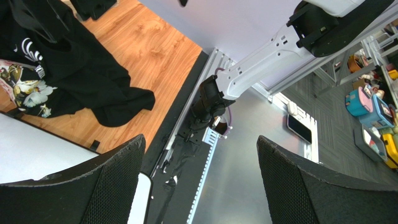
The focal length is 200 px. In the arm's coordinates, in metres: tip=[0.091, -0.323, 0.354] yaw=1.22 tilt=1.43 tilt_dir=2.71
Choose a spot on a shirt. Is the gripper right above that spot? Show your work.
Shirt: pixel (70, 70)
Where the gripper would land: (120, 198)
Gap right in the picture ≈ -0.150 m
Gap up in the picture ≈ 0.204 m
Picture right, in the arm's axes = (cos(yaw), sin(yaw)) = (cos(1.22), sin(1.22)) = (0.344, 0.939)
Picture up, in the arm's axes = (-sin(yaw), cos(yaw)) = (-0.939, 0.344)
Move = gap right × picture right + gap up × picture up = -0.150 × (0.344, 0.939) + 0.204 × (-0.939, 0.344) = (-0.243, -0.071) m
Target = tip + move = (0.091, -0.323) + (-0.243, -0.071) = (-0.152, -0.394) m
Distance to move = √((-0.243)² + (-0.071)²) = 0.253 m
Lined up (within 0.02 m)? 0.253 ≥ 0.02, so no
